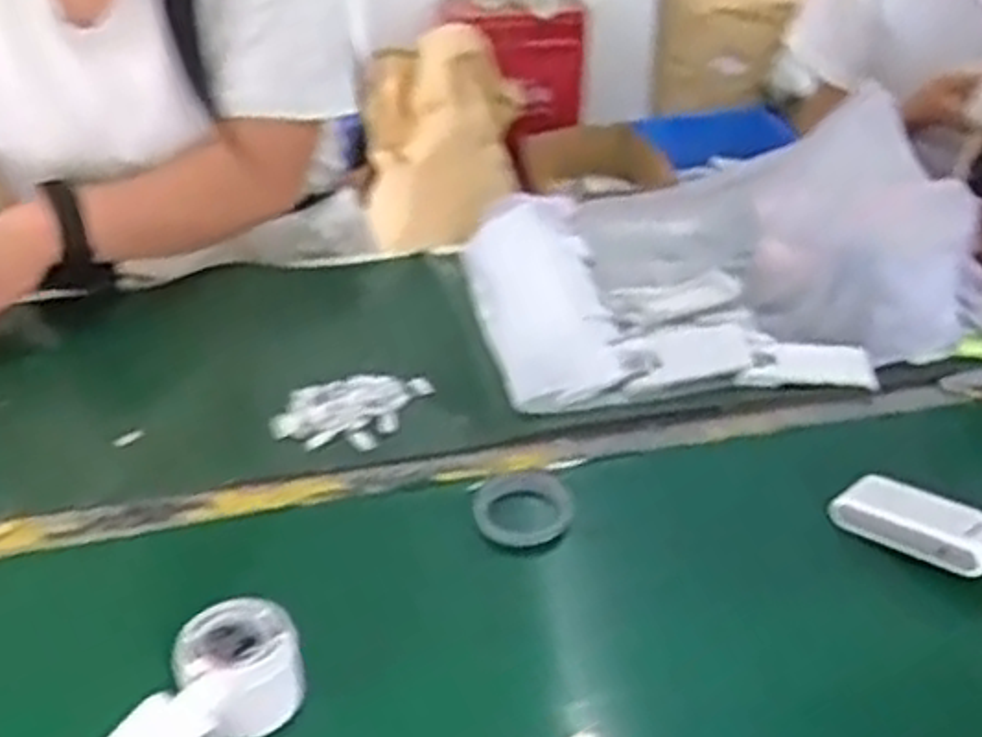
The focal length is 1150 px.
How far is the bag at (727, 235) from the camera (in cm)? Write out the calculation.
Edge pixels: (489, 352), (975, 198)
True size: about 42.2 cm
Apparent size = sqrt((975 - 489)^2 + (352 - 198)^2) = 510 px
Distance = focal length * true size / apparent size = 1150 * 42.2 / 510 = 95.2 cm
